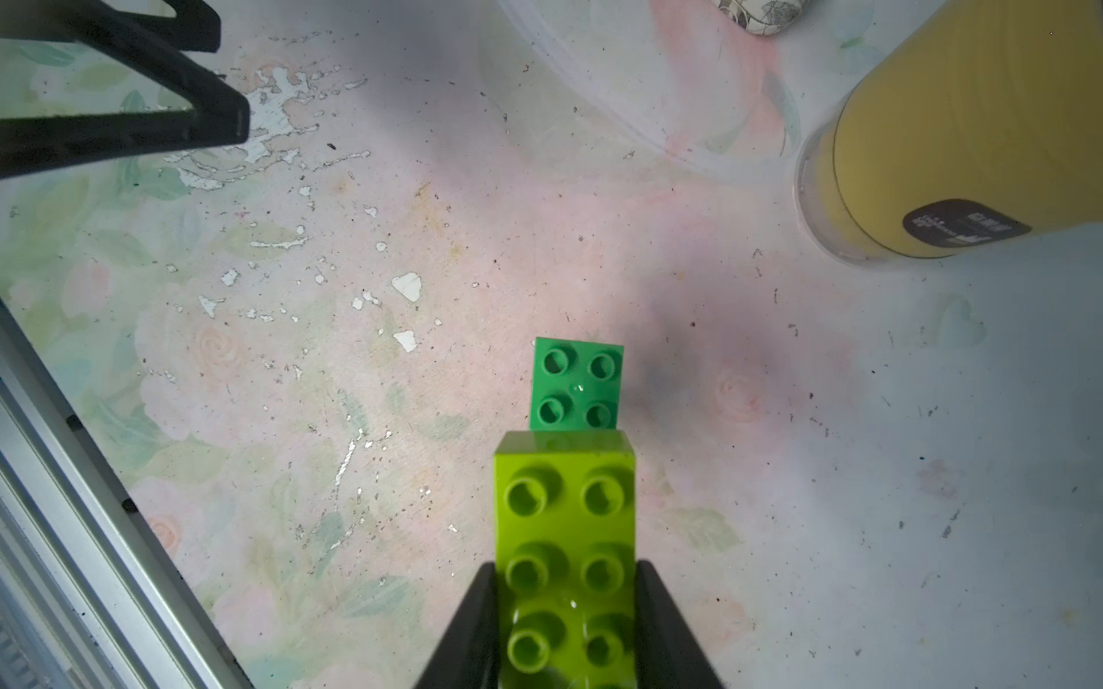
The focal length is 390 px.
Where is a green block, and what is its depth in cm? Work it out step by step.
Location: (565, 477)
Edges: (496, 559), (634, 559)
Apparent span = 634 − 496 = 138 px
Actual span ≈ 3.0 cm
Depth = focal length × actual span ÷ apparent span = 390 × 3.0 ÷ 138 = 8.5 cm
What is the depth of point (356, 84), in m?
0.274
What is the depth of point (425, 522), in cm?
27.8
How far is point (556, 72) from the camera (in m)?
0.275
